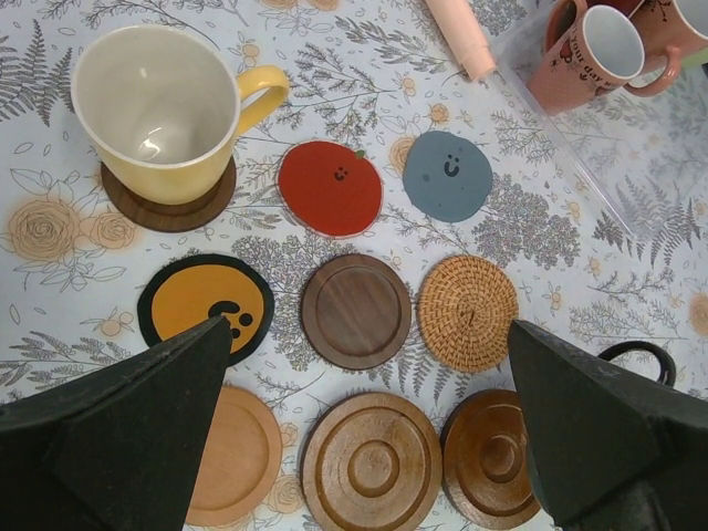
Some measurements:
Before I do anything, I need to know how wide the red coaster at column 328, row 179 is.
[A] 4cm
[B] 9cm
B

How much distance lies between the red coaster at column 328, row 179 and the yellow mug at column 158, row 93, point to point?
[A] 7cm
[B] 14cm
B

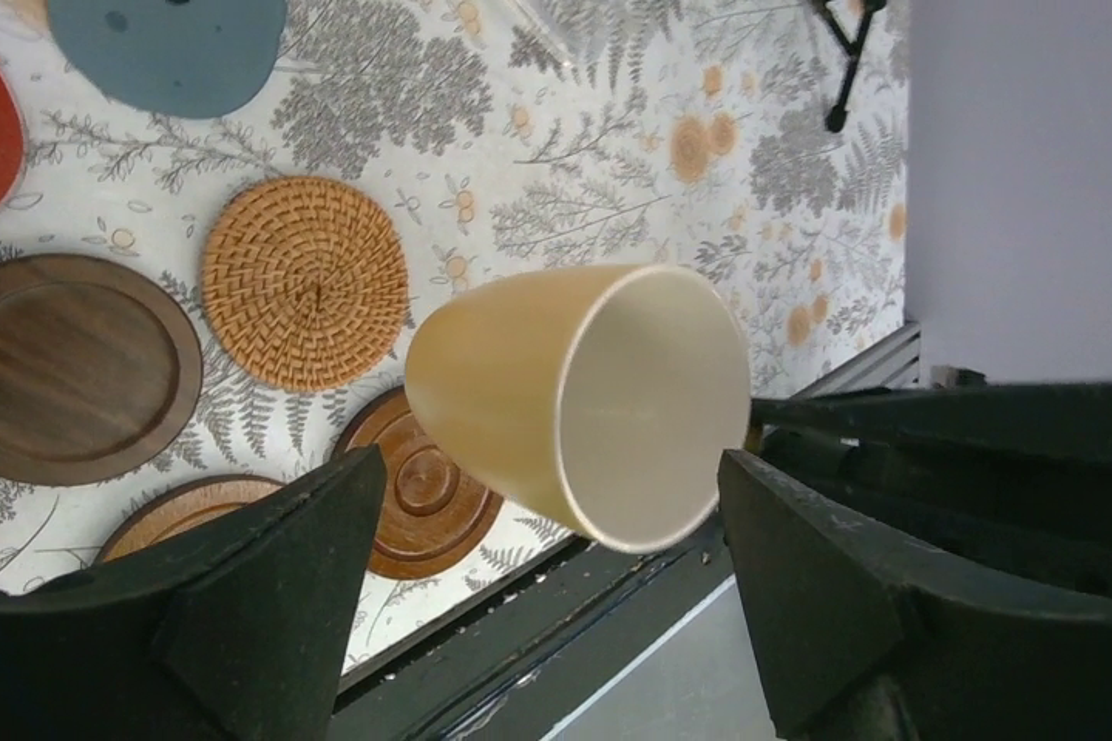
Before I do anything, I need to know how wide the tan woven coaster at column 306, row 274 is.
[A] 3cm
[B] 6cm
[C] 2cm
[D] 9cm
D

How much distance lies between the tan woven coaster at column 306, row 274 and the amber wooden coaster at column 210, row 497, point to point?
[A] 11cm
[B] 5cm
A

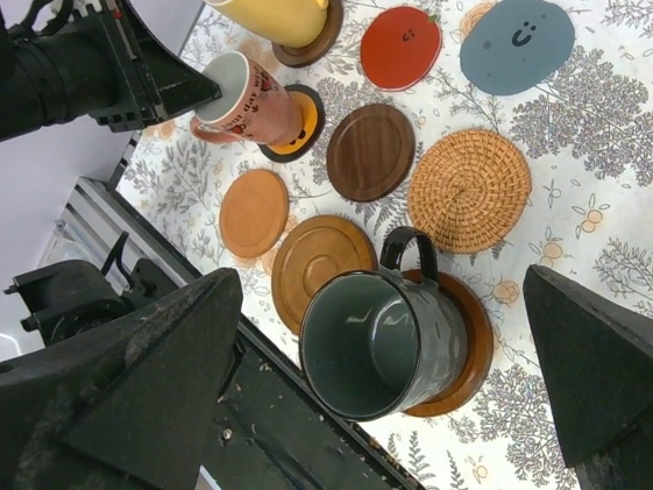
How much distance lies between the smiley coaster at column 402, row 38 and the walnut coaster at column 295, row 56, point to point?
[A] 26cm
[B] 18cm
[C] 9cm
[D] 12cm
D

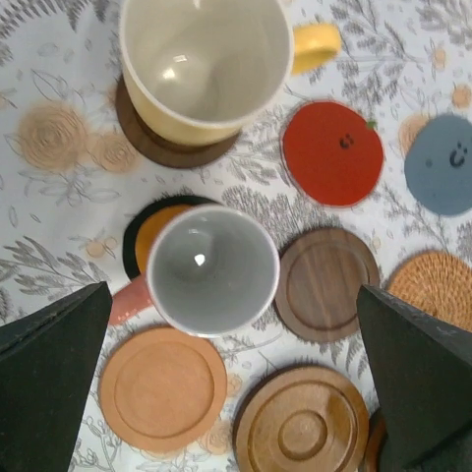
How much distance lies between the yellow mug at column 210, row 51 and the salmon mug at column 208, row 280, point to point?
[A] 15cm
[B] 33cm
A

